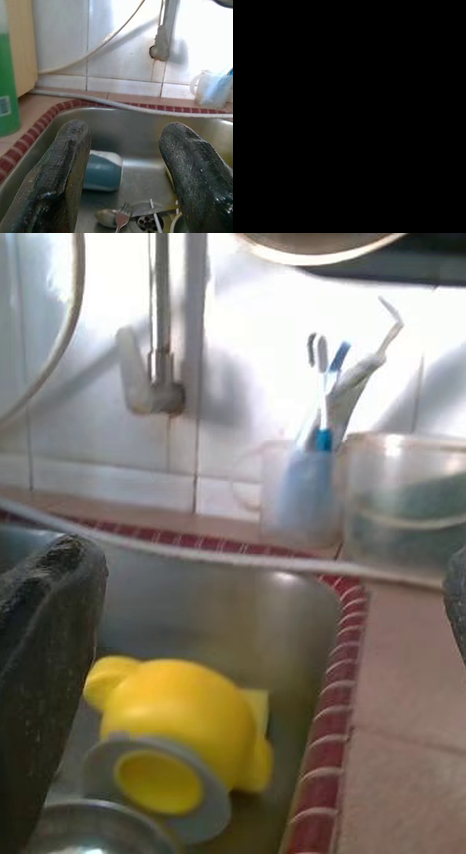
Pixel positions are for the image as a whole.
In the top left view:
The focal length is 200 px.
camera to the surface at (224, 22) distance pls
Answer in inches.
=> The surface at (224, 22) has a depth from the camera of 17.0 inches.
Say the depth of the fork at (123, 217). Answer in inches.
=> Relative to the camera, the fork at (123, 217) sits at a depth of 13.5 inches.
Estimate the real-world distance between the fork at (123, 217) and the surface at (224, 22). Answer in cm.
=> distance from the fork at (123, 217) to the surface at (224, 22) is roughly 45.6 centimetres
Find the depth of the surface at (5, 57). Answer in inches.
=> From the lens, the surface at (5, 57) is about 9.5 inches away.
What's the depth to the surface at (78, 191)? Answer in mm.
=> Along the camera's viewing axis, the surface at (78, 191) is 74 millimetres out.
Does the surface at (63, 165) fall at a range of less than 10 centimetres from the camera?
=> yep
